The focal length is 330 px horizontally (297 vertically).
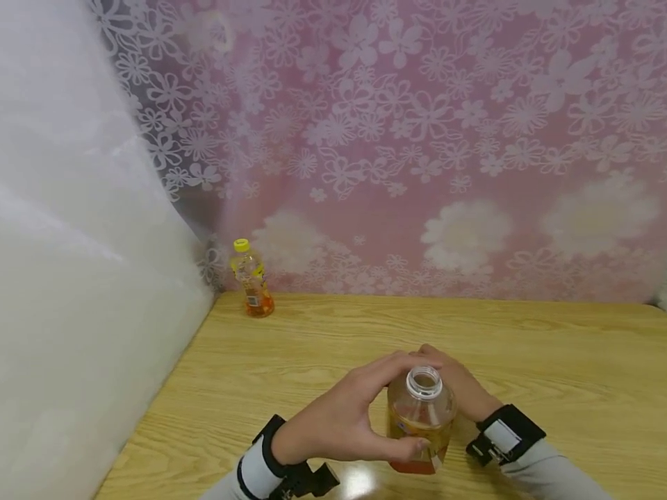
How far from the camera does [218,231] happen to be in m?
0.755

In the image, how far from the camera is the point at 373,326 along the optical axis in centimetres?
74.0

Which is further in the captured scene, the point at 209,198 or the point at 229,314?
the point at 229,314

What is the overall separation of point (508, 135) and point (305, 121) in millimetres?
343

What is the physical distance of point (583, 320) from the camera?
2.353 feet

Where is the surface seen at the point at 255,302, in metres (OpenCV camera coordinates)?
(-0.179, 0.133, 0.755)

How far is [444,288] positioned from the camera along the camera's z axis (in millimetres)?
792

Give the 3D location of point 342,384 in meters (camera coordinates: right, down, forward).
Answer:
(0.009, 0.150, 0.336)

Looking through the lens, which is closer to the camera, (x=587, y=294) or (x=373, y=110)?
(x=373, y=110)

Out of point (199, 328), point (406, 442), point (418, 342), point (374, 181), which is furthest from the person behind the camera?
point (199, 328)

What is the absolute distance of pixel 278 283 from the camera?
839 millimetres

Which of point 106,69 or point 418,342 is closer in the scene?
point 106,69

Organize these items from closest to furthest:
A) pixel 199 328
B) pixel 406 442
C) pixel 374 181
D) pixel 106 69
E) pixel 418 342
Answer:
pixel 406 442
pixel 106 69
pixel 374 181
pixel 418 342
pixel 199 328

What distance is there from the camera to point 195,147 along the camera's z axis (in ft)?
1.974

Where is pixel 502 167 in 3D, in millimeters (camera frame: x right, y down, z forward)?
(296, -161, 596)

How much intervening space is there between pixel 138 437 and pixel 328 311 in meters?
0.437

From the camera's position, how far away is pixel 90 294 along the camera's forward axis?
1.478 feet

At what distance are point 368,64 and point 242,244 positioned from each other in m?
0.421

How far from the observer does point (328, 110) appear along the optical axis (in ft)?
1.887

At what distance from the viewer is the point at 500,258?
721 millimetres

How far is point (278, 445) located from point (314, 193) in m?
0.477

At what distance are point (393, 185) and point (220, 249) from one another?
16.98 inches

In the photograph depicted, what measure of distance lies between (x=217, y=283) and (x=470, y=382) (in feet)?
2.050
